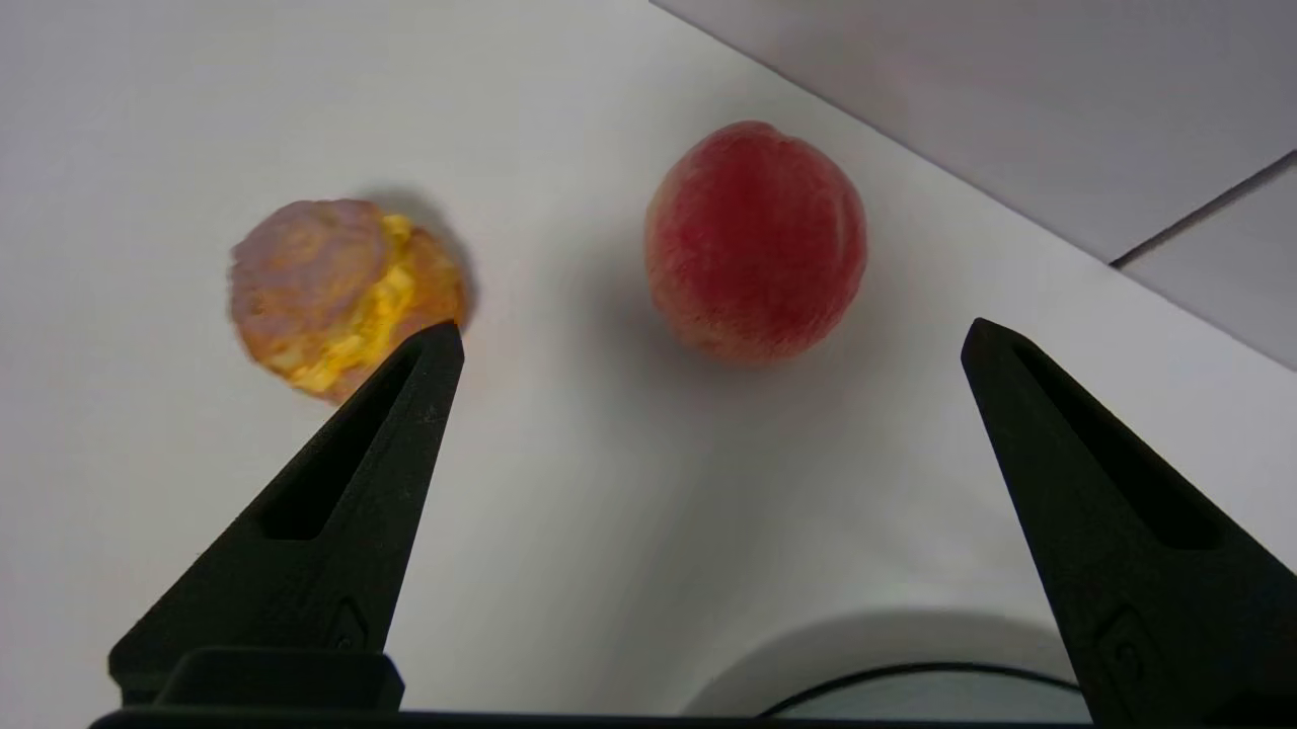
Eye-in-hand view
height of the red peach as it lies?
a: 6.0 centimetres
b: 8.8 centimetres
b

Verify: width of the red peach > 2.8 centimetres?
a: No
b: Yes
b

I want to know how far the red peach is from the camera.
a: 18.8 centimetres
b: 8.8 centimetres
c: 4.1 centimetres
a

